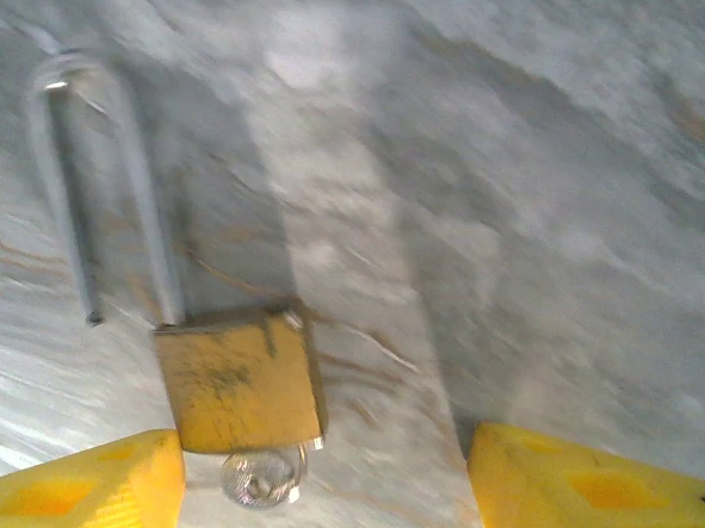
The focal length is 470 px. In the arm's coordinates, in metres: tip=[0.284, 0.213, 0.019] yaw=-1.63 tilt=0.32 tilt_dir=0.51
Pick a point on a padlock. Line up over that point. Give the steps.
Padlock: pixel (240, 370)
Spot straight below the gripper: (334, 437)
Error right in the image ~ -0.017 m
Error up in the image ~ 0.018 m
Image right, in the arm's axes = (cos(yaw), sin(yaw)) = (cos(-1.63), sin(-1.63)) = (-0.059, -0.998)
Image up, in the arm's axes = (-sin(yaw), cos(yaw)) = (0.998, -0.059)
Move = error right * image right + error up * image up = -0.017 * (-0.059, -0.998) + 0.018 * (0.998, -0.059) = (0.019, 0.016) m
Goal = tip + move = (0.284, 0.213) + (0.019, 0.016) = (0.303, 0.229) m
Distance to move = sqrt(0.019**2 + 0.016**2) = 0.025 m
Lined up before the move (within 0.02 m)? 0.025 >= 0.02, so no
